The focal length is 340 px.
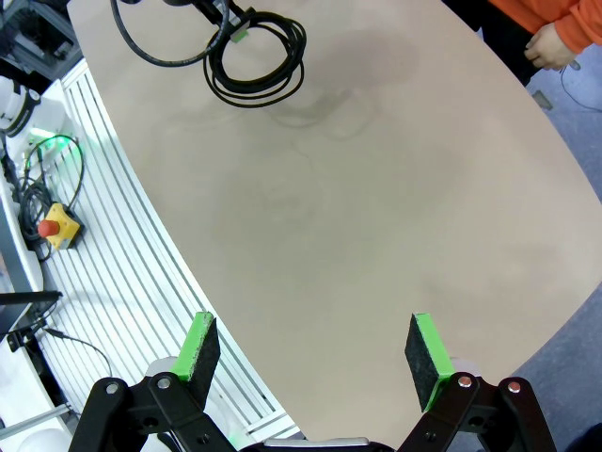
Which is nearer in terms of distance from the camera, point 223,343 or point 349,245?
point 349,245

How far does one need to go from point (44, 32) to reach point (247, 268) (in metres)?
1.92

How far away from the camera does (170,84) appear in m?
0.51

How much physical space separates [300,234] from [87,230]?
20.84 inches

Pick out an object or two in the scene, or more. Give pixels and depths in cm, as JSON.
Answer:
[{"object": "held coil", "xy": [255, 65], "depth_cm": 49.1}]

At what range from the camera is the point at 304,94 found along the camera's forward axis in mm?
477

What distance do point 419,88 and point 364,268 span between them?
276mm

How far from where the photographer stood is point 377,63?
46.8cm

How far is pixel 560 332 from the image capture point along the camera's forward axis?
3.840ft

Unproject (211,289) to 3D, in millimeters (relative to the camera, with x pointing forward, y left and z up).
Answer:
(469, 130, -82)

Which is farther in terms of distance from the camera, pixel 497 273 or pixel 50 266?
pixel 50 266

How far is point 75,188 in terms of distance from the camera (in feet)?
2.24

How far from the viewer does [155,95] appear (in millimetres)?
510

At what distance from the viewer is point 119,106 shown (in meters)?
0.52

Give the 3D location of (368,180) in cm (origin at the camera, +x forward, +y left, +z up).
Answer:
(45.5, -8.9, 7.0)

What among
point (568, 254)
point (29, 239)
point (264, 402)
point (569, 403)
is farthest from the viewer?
point (569, 403)

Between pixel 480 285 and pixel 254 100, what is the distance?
42.1cm

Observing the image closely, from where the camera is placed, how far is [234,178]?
18.83 inches
